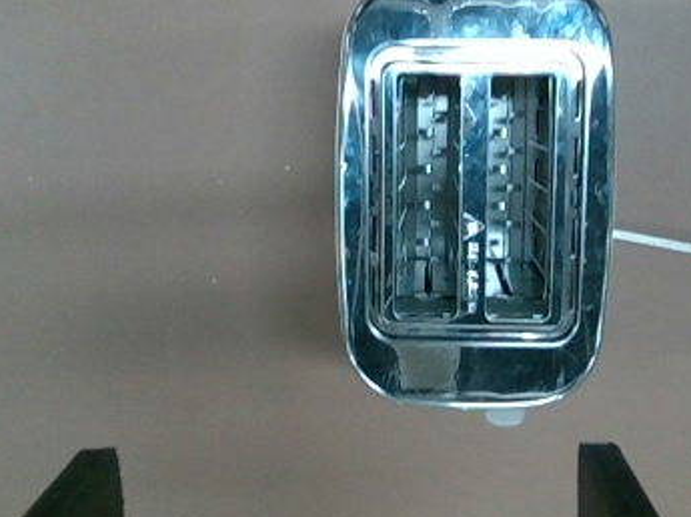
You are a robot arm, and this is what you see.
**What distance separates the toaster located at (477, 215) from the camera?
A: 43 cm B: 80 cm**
A

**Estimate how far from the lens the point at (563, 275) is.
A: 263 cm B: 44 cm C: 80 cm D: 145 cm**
B

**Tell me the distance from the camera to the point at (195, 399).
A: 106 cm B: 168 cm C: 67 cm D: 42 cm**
C

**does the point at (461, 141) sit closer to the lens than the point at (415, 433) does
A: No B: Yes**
B

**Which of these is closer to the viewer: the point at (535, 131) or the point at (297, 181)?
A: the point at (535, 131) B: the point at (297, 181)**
A

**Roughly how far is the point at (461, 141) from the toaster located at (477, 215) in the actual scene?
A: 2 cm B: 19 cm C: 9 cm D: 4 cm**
D

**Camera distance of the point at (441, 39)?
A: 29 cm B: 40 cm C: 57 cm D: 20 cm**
B

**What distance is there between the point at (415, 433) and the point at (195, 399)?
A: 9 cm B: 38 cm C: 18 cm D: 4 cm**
C

